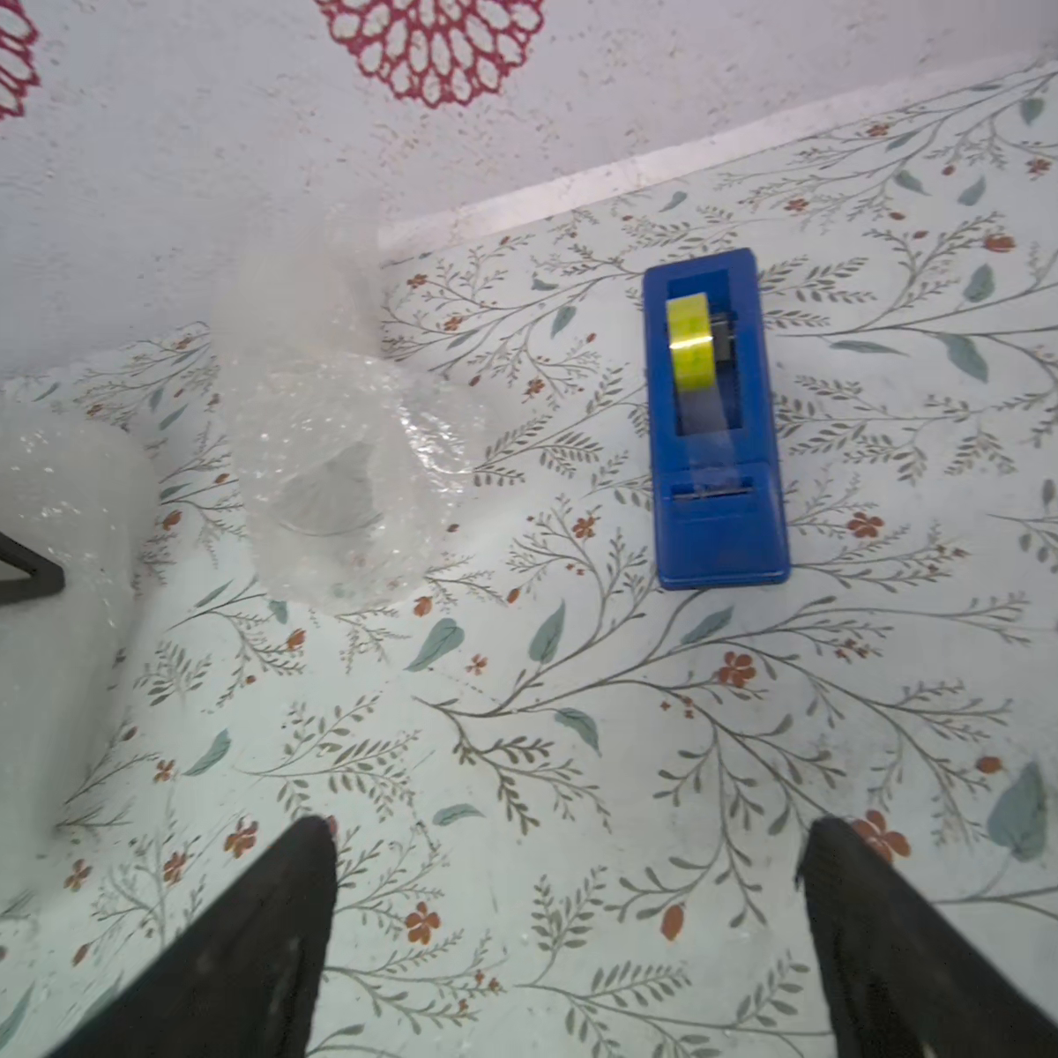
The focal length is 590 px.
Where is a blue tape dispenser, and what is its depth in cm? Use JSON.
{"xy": [721, 534], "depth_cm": 25.2}
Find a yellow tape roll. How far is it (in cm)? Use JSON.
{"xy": [686, 310], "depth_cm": 27.2}
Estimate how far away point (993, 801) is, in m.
0.21
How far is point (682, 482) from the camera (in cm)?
24.1
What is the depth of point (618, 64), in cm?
45.5
